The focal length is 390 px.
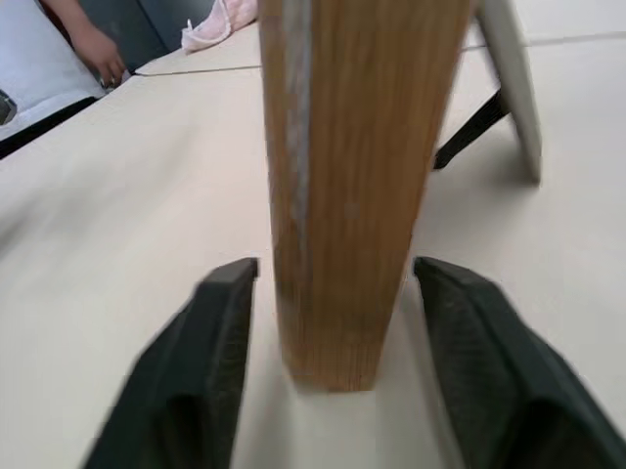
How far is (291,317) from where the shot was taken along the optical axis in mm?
93

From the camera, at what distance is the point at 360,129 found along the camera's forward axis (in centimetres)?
6.8

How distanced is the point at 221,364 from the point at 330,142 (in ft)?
0.139

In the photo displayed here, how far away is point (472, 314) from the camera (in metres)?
0.070

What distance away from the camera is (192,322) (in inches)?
2.68

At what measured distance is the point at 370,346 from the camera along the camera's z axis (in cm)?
9.6

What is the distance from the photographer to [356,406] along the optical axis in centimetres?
10.8

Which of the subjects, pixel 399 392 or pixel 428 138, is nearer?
pixel 428 138

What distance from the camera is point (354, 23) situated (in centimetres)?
6.0

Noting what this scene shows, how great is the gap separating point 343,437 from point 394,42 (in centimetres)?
9.6

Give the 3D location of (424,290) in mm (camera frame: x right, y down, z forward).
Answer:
(29, 14, 95)

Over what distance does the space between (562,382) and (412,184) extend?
42mm

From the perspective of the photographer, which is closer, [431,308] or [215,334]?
[215,334]

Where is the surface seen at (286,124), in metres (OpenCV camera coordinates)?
(-0.004, -0.020, 0.070)

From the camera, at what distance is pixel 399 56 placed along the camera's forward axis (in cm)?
6.3

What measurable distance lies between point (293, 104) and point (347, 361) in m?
0.066

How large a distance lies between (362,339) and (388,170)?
0.044 meters

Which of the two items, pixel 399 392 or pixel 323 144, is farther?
pixel 399 392

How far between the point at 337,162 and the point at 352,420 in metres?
0.074

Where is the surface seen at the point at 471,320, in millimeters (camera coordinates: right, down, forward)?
(30, 16, 70)

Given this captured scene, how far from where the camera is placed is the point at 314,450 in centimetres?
10.4
